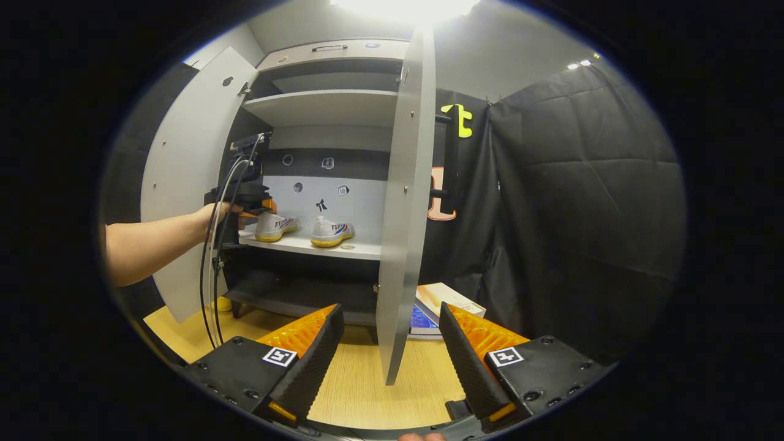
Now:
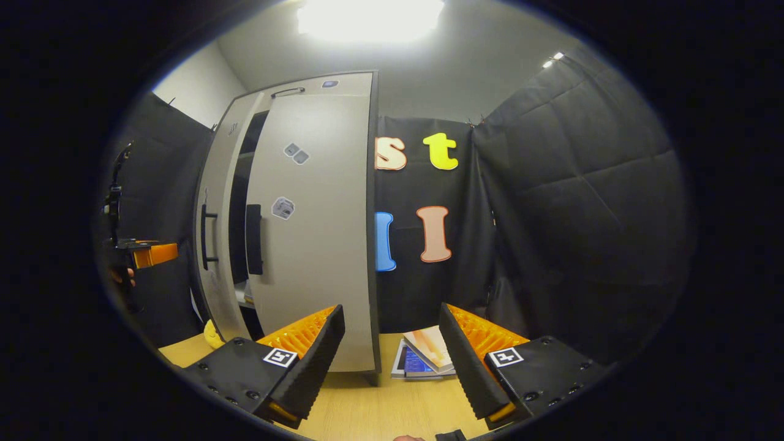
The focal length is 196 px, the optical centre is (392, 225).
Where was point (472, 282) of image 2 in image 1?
[472, 246]
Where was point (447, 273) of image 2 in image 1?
[449, 235]
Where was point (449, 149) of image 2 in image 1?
[465, 120]
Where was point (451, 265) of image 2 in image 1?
[454, 228]
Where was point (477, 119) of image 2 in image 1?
[495, 98]
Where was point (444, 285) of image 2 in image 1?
[445, 247]
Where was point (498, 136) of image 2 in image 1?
[514, 115]
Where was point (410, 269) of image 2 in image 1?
hidden
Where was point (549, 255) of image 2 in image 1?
[548, 227]
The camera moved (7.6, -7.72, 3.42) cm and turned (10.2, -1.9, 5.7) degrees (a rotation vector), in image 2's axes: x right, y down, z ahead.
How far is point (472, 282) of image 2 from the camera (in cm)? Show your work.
In image 1: (472, 246)
Lens distortion: too large to triangulate
Depth ~ 99.9 cm
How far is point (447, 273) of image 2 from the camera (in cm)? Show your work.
In image 1: (449, 235)
Lens distortion: too large to triangulate
Depth ~ 101.4 cm
